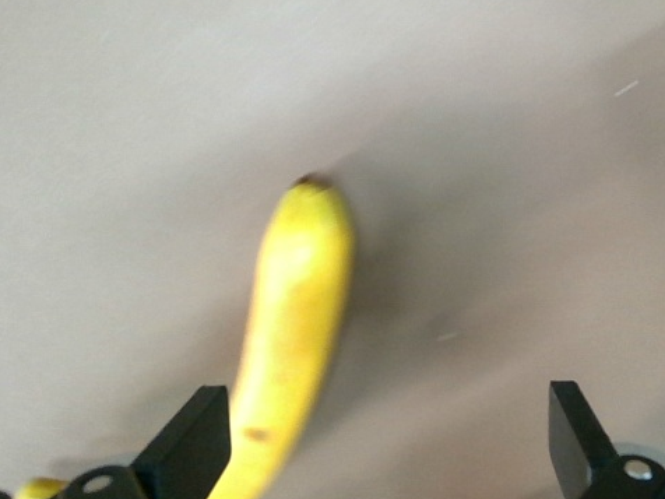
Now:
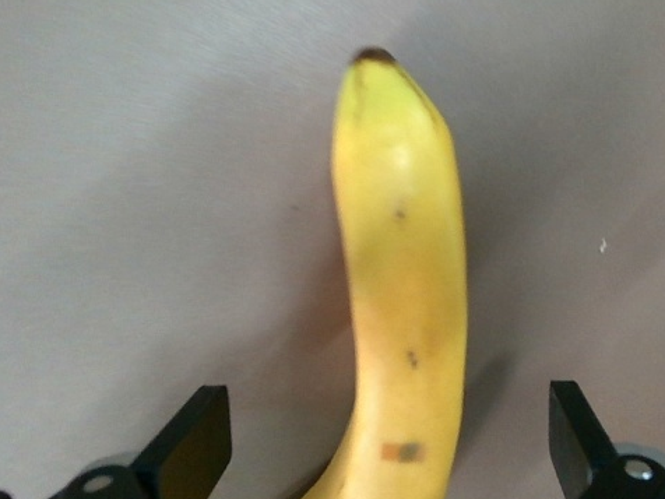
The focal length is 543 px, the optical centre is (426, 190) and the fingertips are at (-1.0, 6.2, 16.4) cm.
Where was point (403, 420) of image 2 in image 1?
[264, 415]
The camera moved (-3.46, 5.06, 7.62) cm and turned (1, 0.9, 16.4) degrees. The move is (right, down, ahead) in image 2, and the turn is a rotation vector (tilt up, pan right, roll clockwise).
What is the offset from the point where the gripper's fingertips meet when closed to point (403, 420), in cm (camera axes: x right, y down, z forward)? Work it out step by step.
Match in image 1: (264, 415)
Lens distortion: small
With the camera's turn undone = (264, 415) rotated by (-1, -0.9, -16.4) degrees = (326, 465)
Disparity in x = 326 - 403 = -77 px
Pixels from centre = 326 - 426 = -100 px
Depth = (focal length · move right - pixels from centre · move ahead) / disparity = (543 · (-3.46) - (-100) · 7.62) / (-77) = (-1878.78 - (-762)) / (-77) = -1116.78 / (-77) = 14.5 cm
Right of the camera = (x - centre x) · depth / focal length = (403 - 426) · 14.5 / 543 = -0.6 cm
Down from the camera = (y - centre y) · depth / focal length = (420 - 190) · 14.5 / 543 = 6.1 cm
From the fingertips = (right, down, depth) - fingertips = (-0.6, 6.1, 14.5) - (-1.0, 6.2, 16.4) = (0.4, -0.1, -1.9) cm
Would closing now pinch that exact spot? yes
